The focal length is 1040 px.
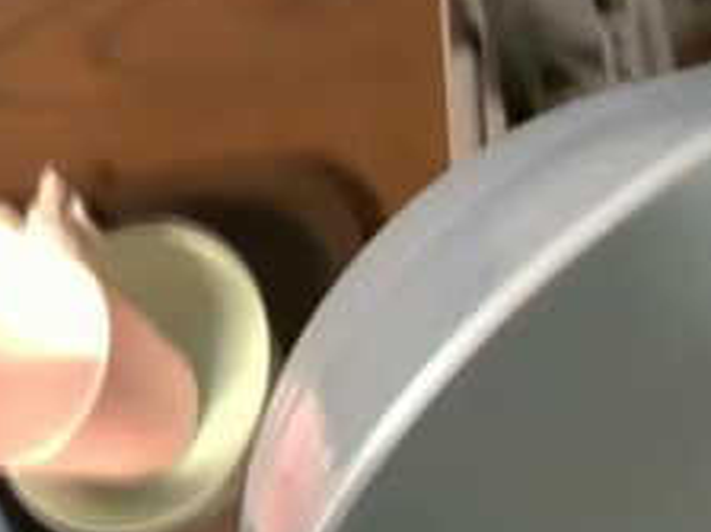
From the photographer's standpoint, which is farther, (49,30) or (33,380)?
(49,30)

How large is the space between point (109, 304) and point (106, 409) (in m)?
0.036

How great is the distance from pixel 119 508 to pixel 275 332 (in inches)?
3.71

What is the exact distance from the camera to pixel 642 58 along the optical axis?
0.401 metres

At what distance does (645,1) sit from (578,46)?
0.028 meters

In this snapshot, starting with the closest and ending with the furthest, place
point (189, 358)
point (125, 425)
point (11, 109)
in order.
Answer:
1. point (125, 425)
2. point (189, 358)
3. point (11, 109)

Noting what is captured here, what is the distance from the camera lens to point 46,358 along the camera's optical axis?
0.357 metres

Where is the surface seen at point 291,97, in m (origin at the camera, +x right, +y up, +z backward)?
(-0.030, 0.076, -0.466)

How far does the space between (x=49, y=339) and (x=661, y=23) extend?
0.832 feet

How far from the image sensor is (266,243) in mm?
438

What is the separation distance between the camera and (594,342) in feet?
0.405

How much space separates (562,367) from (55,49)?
46.7 cm

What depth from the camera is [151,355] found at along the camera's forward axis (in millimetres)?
367

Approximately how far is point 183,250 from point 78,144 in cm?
13.9

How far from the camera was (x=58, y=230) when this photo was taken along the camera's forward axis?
441mm

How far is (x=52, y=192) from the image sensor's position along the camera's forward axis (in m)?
0.449

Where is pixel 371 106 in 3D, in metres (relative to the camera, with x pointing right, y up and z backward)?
(0.005, 0.068, -0.449)

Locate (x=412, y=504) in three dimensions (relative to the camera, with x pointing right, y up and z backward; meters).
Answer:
(0.006, -0.028, -0.122)

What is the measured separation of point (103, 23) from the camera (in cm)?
52.8

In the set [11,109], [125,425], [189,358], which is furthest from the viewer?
[11,109]

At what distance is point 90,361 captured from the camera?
35.2 cm

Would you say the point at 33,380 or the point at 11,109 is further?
the point at 11,109
